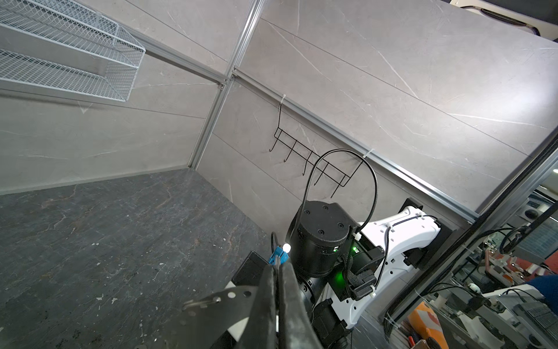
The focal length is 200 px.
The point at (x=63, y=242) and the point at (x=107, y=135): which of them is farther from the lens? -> The point at (x=107, y=135) is farther.
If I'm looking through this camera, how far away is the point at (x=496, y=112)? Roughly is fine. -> It's roughly 561 millimetres from the lens.
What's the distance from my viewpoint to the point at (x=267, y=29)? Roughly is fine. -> Estimated at 793 millimetres.
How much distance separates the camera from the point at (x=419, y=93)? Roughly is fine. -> 625 millimetres.
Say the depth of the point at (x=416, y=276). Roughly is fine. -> Around 657 millimetres.
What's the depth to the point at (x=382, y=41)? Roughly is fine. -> 650 millimetres.
